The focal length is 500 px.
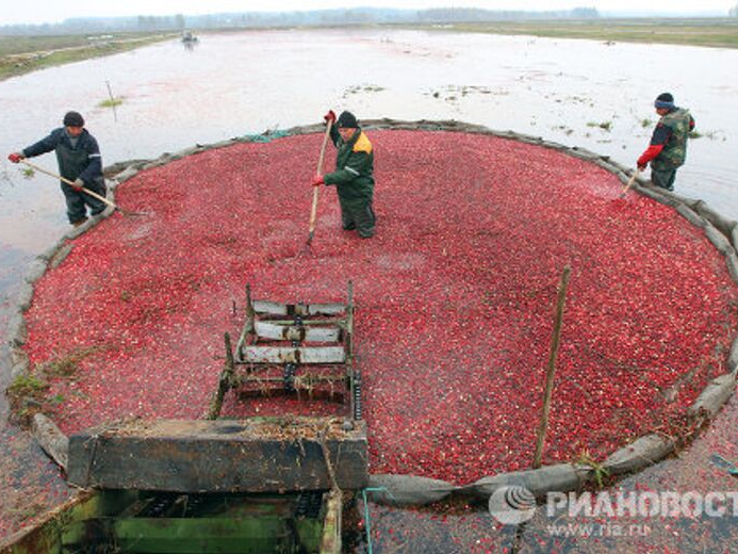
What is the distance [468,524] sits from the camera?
466 cm

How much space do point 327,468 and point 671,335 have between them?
5277 mm

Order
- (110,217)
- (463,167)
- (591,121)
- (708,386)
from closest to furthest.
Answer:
(708,386) < (110,217) < (463,167) < (591,121)

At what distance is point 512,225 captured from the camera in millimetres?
9949

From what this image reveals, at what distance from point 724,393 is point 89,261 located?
9819mm

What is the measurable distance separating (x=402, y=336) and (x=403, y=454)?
204 centimetres

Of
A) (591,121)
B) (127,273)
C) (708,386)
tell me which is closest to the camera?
(708,386)

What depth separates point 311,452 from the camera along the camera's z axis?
4.01 m

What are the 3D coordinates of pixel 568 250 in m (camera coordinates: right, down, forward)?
(3.54, -0.47, 8.91)

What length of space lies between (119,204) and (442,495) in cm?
1012

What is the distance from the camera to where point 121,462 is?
13.2ft

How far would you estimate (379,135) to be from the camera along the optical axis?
648 inches

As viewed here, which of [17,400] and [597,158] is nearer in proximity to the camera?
[17,400]

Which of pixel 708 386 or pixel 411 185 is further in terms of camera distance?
pixel 411 185

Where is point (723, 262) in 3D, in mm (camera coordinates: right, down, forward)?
(6238, -254, 8763)

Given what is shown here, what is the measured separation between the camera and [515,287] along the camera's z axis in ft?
26.1

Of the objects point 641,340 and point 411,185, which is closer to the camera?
point 641,340

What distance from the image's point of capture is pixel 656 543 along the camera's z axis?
4431mm

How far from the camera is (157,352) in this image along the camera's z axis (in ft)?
22.4

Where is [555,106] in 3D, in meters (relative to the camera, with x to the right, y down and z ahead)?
(9.01, -8.26, 24.23)

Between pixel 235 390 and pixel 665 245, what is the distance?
794cm

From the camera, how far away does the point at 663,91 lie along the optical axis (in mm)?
27117

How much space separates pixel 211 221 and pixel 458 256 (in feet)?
17.0
